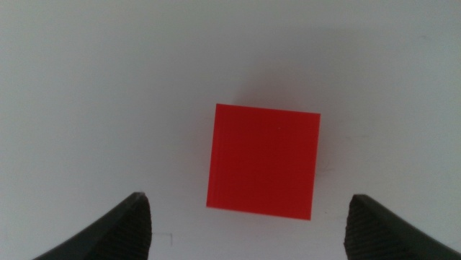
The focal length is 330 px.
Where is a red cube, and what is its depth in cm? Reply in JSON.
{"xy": [263, 161], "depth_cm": 15.5}
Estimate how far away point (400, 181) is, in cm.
19.9
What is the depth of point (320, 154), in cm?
20.4
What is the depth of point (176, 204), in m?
0.214
